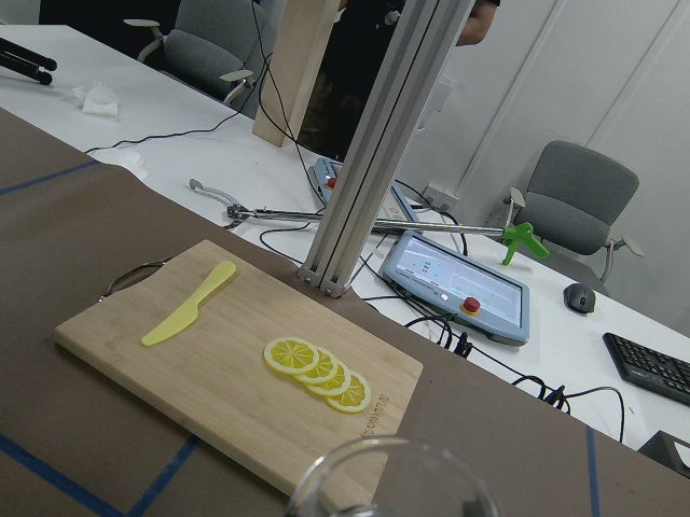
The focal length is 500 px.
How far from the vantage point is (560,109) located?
2243 millimetres

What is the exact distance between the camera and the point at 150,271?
1.967 feet

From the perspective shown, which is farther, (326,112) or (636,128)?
(636,128)

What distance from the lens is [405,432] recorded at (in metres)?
0.541

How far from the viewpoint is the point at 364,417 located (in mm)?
515

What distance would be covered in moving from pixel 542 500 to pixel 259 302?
382mm

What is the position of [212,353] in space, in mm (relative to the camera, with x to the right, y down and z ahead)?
(-137, 100, 511)

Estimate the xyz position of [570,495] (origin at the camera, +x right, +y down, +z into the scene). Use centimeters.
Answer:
(24.8, 26.5, 55.0)

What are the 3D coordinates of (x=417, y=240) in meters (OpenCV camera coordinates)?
(0.156, -0.035, 1.087)

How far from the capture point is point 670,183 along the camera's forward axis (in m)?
2.226

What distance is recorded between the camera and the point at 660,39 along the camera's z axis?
2.019 metres

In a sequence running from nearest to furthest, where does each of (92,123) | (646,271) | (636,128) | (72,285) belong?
(72,285), (92,123), (636,128), (646,271)

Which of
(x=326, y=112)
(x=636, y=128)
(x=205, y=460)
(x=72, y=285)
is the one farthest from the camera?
(x=636, y=128)

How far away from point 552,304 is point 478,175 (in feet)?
4.757

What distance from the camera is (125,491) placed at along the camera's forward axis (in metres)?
0.389

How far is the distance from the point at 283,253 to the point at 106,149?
428 millimetres

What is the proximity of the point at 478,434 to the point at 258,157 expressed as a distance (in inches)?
34.26

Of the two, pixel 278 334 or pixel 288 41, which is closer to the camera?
pixel 278 334

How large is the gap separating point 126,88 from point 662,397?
1415 mm

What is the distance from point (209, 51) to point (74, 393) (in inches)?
86.03

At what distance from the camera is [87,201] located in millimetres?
671

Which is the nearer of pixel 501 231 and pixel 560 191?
pixel 501 231

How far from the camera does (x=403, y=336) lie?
67.1 cm
